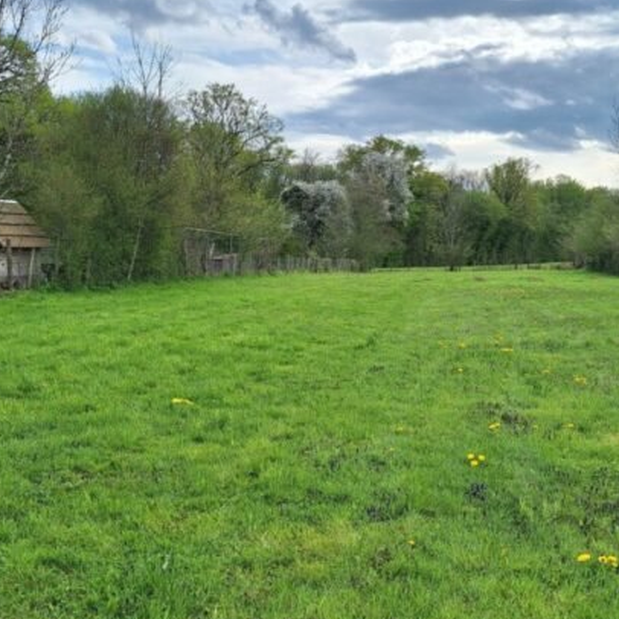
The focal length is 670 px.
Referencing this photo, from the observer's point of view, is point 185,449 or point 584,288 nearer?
point 185,449

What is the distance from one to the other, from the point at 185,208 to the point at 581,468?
64.6ft

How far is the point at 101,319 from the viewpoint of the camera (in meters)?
11.9

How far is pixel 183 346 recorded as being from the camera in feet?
30.9

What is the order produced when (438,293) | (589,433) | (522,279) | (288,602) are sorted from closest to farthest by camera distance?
(288,602), (589,433), (438,293), (522,279)

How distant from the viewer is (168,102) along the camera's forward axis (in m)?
23.1

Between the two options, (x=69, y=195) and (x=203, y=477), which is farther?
(x=69, y=195)

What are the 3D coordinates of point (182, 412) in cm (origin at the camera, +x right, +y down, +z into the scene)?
(-119, 96, 622)

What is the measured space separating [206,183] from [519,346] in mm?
21383

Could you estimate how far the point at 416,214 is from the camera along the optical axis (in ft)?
221

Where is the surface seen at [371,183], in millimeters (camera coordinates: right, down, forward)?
(5339, -10827, 58546)

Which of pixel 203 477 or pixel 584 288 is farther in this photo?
pixel 584 288

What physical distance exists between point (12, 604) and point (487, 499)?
2833 mm

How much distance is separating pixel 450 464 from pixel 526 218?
7040 cm

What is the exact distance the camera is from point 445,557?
3.50m

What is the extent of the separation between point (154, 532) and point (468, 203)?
68.2 metres

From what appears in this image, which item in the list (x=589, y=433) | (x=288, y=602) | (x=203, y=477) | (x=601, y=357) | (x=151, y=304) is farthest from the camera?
(x=151, y=304)

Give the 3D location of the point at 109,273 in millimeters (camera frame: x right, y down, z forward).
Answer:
(-5938, -1050, 19952)

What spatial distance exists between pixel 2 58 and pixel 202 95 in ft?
71.8

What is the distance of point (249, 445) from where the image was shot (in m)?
5.27

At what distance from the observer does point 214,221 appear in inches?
1168

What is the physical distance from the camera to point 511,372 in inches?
334

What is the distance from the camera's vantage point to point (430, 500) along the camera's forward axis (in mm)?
4246
